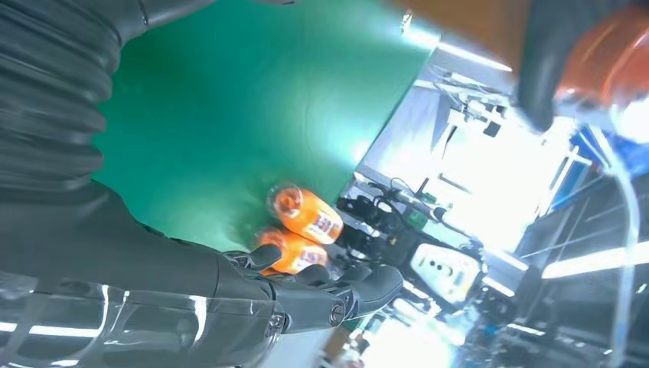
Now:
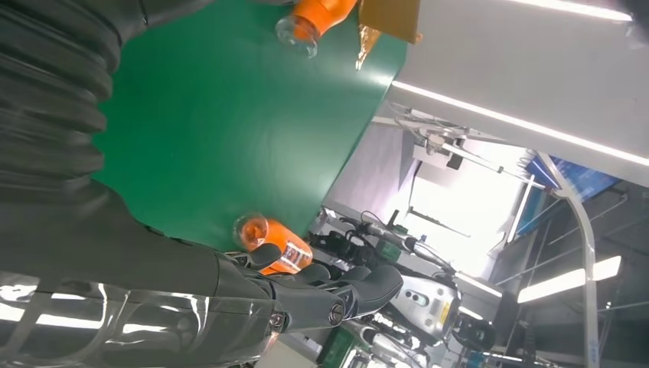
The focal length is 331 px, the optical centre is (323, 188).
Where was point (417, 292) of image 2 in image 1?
[442, 262]
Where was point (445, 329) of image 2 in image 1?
[467, 300]
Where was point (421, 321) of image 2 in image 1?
[443, 291]
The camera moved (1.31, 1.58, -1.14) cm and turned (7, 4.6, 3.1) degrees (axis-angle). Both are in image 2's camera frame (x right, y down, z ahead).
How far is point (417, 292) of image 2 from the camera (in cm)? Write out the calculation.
Same point in image 1: (442, 262)
Lens distortion: small
With the camera's turn undone = (442, 262) rotated by (-7, -4.6, -3.1) degrees = (421, 297)
Parallax in y = 297 - 292 = 5 px, too small to triangulate
Estimated depth ≈ 136.1 cm
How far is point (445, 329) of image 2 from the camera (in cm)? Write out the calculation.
Same point in image 1: (467, 300)
Lens distortion: small
With the camera's turn undone = (467, 300) rotated by (-7, -4.6, -3.1) degrees = (449, 335)
Parallax in y = 335 - 329 = 6 px, too small to triangulate
Estimated depth ≈ 133.2 cm
